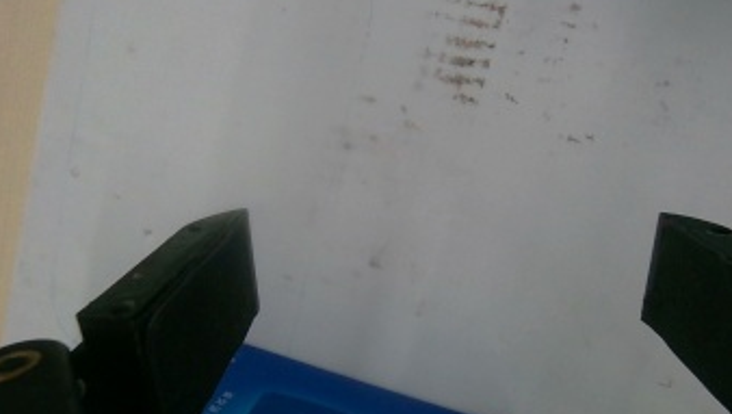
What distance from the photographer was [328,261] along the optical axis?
0.30 m

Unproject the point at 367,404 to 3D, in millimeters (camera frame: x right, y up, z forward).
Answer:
(1, -116, 277)

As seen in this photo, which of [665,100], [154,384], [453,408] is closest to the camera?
[154,384]

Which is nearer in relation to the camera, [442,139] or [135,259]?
[442,139]

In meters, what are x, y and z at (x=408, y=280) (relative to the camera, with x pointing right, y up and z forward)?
(0.027, -0.046, 0.291)

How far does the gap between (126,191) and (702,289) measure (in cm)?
32.8

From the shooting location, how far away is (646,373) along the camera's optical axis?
0.27m

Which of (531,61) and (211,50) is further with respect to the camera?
(211,50)

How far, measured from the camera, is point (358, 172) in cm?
29.0

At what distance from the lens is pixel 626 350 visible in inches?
10.61

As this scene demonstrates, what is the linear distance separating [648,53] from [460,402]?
0.775 ft

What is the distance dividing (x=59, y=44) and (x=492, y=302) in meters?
0.33

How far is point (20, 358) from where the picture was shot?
0.06 meters

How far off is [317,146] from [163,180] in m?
0.11

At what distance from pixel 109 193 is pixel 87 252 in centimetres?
4.4

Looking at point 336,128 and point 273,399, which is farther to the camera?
point 336,128

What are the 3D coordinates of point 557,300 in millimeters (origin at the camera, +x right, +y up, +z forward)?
(115, -56, 275)

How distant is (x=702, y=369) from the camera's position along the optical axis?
7.6 centimetres

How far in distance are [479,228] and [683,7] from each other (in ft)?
0.55

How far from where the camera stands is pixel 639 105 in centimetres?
25.6

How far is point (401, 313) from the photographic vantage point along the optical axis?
0.29 meters

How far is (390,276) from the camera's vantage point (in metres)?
0.29

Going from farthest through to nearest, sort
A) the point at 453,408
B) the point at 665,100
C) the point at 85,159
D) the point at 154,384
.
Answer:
the point at 85,159 → the point at 453,408 → the point at 665,100 → the point at 154,384
